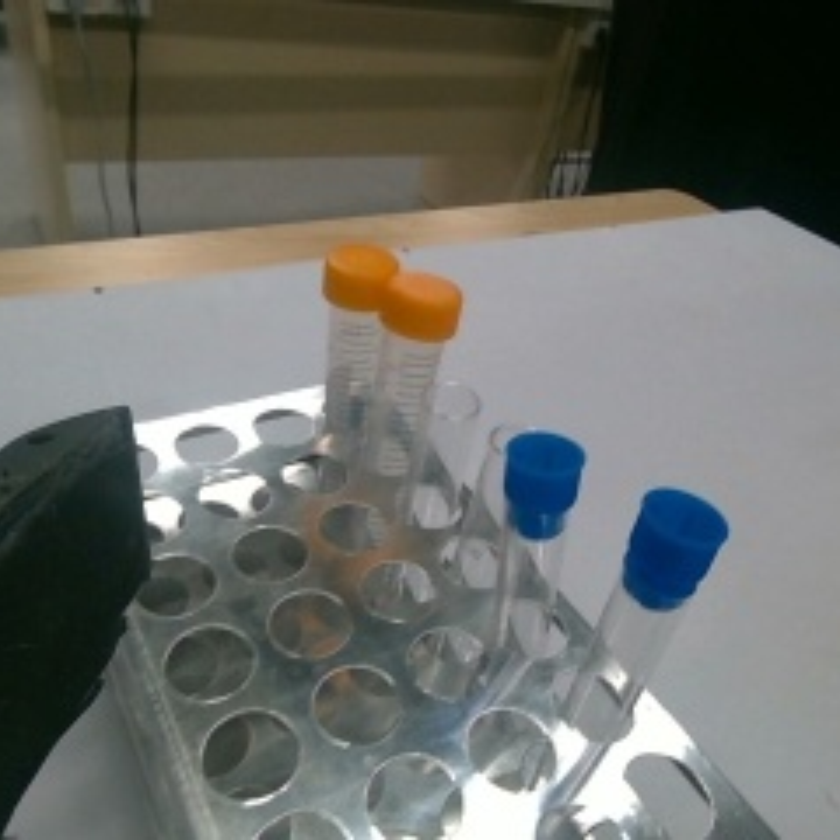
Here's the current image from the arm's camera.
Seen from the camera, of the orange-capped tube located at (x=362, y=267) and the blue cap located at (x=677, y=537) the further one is the orange-capped tube.
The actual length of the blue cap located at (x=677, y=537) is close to 23mm.
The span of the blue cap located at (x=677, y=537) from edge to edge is 15mm.
